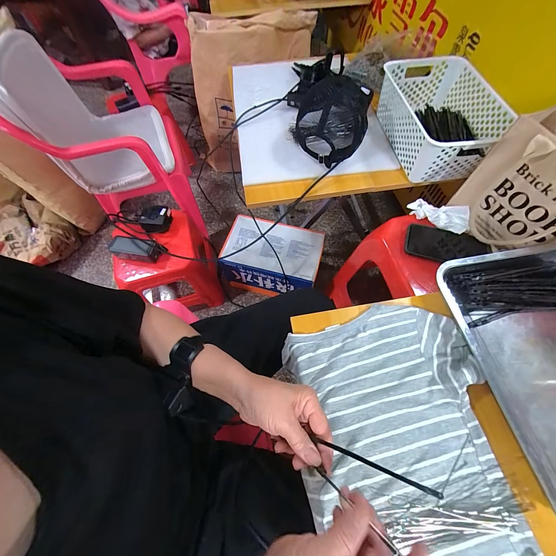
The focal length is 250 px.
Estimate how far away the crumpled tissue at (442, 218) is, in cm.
56.6
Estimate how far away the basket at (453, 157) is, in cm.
60.3
